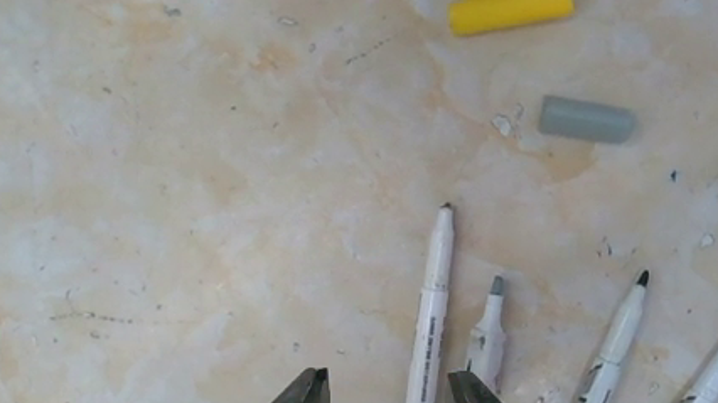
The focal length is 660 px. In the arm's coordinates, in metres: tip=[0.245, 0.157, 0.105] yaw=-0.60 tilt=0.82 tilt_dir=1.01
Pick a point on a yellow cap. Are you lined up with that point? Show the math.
Yellow cap: at (535, 0)
Going straight down, the gripper lands at: (402, 333)
Offset right in the picture ≈ 0.044 m
Offset up in the picture ≈ 0.115 m
Picture right, in the arm's axes = (cos(yaw), sin(yaw)) = (cos(-0.60), sin(-0.60)) = (0.825, -0.565)
Picture up, in the arm's axes = (-sin(yaw), cos(yaw)) = (0.565, 0.825)
Move = offset right × picture right + offset up × picture up = 0.044 × (0.825, -0.565) + 0.115 × (0.565, 0.825) = (0.101, 0.070) m
Goal = tip + move = (0.245, 0.157) + (0.101, 0.070) = (0.346, 0.227) m
Distance to move = √(0.101² + 0.070²) = 0.123 m
Lined up (within 0.02 m)? 0.123 ≥ 0.02, so no
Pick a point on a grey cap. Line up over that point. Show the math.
Grey cap: at (565, 117)
Going straight down, the gripper lands at: (402, 333)
Offset right in the picture ≈ 0.055 m
Offset up in the picture ≈ 0.077 m
Picture right, in the arm's axes = (cos(yaw), sin(yaw)) = (cos(-0.60), sin(-0.60)) = (0.825, -0.565)
Picture up, in the arm's axes = (-sin(yaw), cos(yaw)) = (0.565, 0.825)
Move = offset right × picture right + offset up × picture up = 0.055 × (0.825, -0.565) + 0.077 × (0.565, 0.825) = (0.089, 0.032) m
Goal = tip + move = (0.245, 0.157) + (0.089, 0.032) = (0.334, 0.189) m
Distance to move = √(0.089² + 0.032²) = 0.095 m
Lined up already (within 0.02 m)? 0.095 ≥ 0.02, so no
